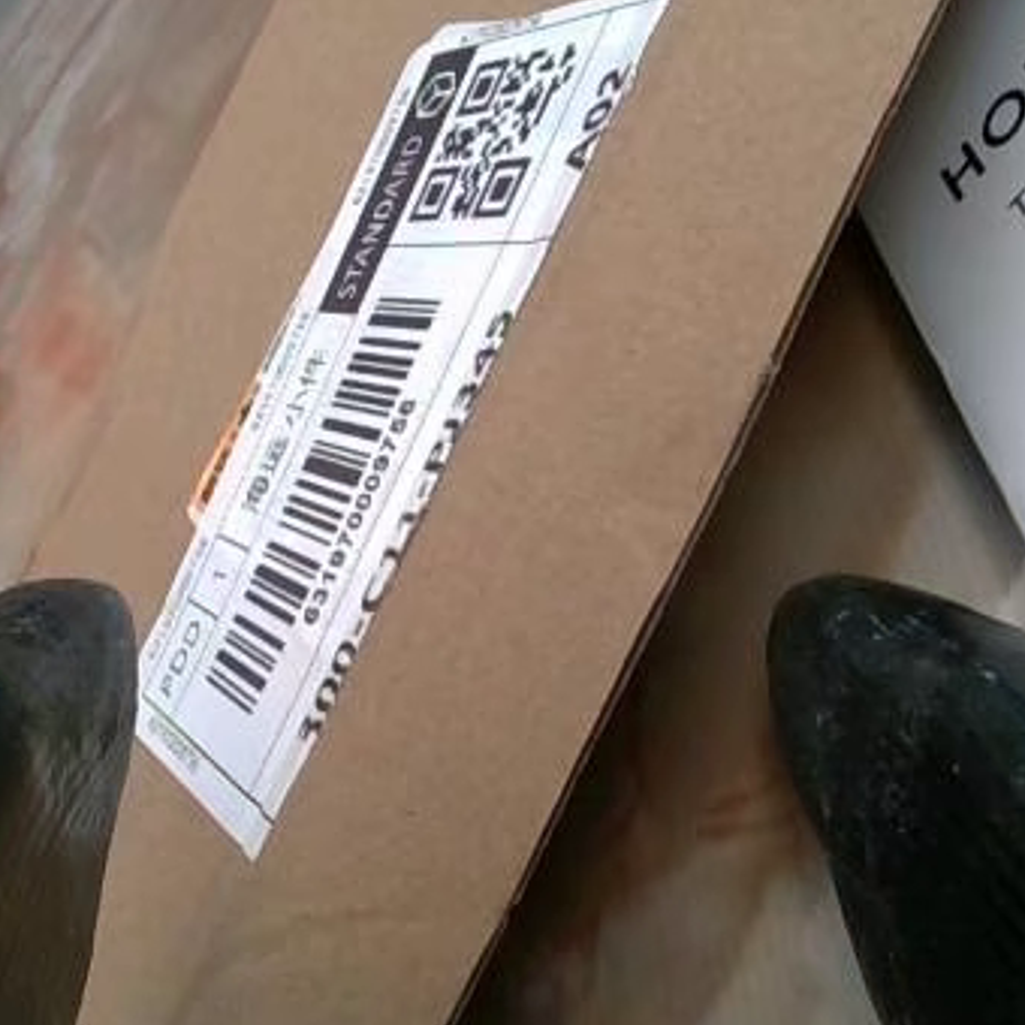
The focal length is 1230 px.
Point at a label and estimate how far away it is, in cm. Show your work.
Position in the image: (375, 387)
Edge pixels: (178, 782), (542, 14)
Size in the image = √((542 - 178)² + (782 - 14)²) = 850 px
Real size ≈ 10.6 cm
Distance from the camera = focal length · real size / size in the image = 1230 · 10.6 / 850 = 15.3 cm
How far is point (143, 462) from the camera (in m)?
0.198
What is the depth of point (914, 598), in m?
0.089
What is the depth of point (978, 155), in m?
0.105
